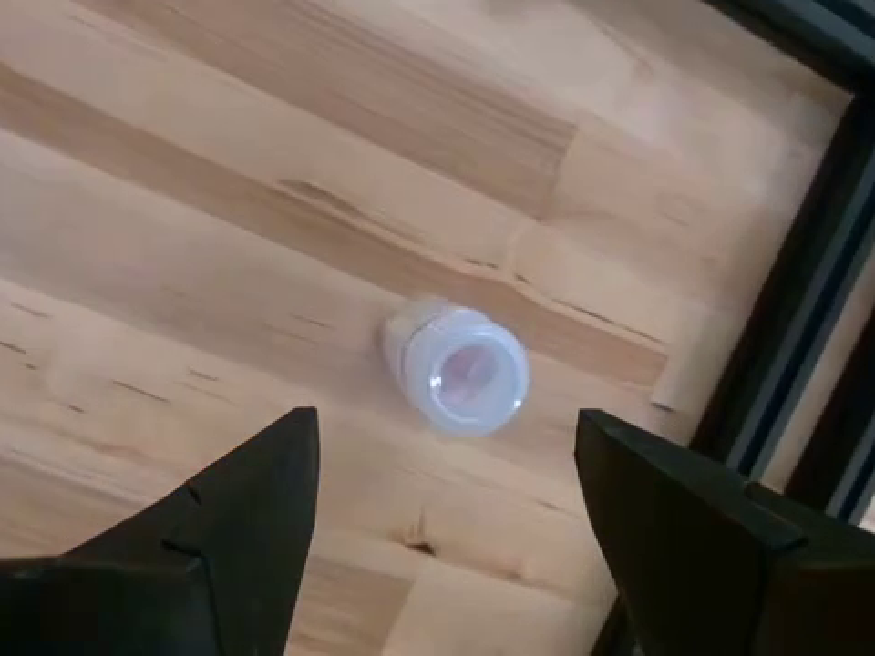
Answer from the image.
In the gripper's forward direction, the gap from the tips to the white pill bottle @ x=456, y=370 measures 5.3 cm.
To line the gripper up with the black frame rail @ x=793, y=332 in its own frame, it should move 13.9 cm to the right and 2.4 cm down.
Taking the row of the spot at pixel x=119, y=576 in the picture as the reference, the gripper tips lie above it.
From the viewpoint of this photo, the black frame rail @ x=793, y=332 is 22.3 cm away.
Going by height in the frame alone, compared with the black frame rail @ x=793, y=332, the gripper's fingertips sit lower.
